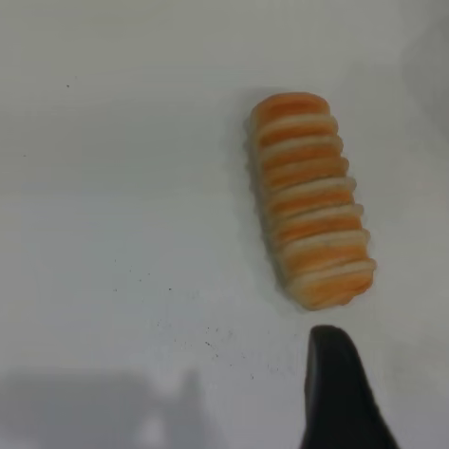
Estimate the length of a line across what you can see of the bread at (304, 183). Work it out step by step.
True size: about 12.1 cm
Opposite edges: (281, 94), (336, 304)
Size in the image = sqrt((336 - 281)^2 + (304 - 94)^2) = 217 px
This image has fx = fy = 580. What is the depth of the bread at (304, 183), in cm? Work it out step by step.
Depth = focal length * true size / size in the image = 580 * 12.1 / 217 = 32.3 cm
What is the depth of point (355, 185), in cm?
32.8
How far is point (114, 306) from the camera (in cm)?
32.6
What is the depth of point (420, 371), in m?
0.348
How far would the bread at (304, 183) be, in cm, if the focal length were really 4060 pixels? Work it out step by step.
Depth = focal length * true size / size in the image = 4060 * 12.1 / 217 = 226.4 cm
